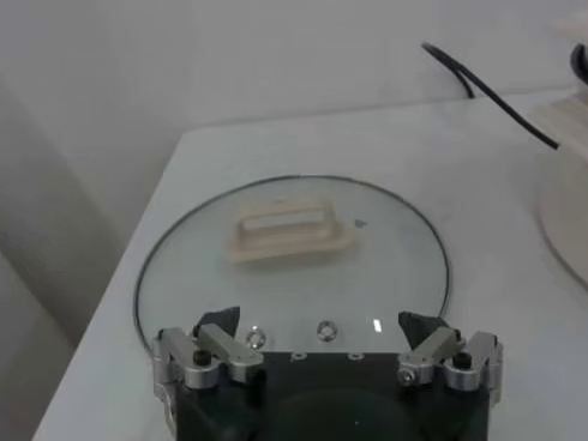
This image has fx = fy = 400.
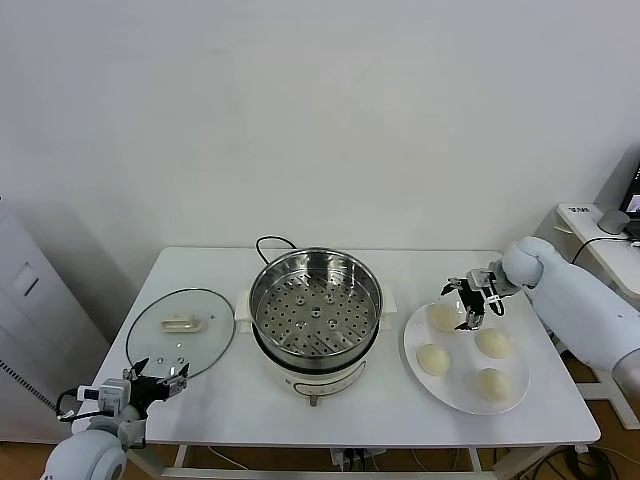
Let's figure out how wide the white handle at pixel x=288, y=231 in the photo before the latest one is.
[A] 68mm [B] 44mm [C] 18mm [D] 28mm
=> [B]
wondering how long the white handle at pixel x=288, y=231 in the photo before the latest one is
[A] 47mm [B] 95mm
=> [B]
